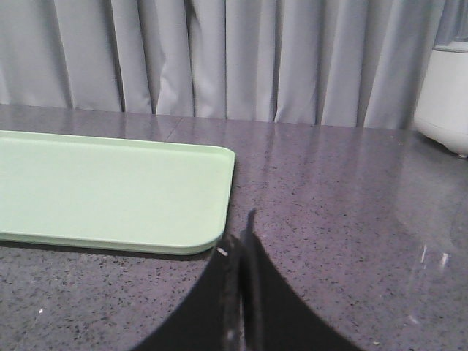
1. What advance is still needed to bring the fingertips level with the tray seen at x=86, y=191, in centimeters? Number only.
25.2
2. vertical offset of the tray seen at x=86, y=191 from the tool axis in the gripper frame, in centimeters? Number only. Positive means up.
-8.9
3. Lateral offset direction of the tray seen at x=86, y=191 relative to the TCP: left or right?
left
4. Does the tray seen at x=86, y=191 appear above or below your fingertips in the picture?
above
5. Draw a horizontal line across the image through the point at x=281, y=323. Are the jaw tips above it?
yes
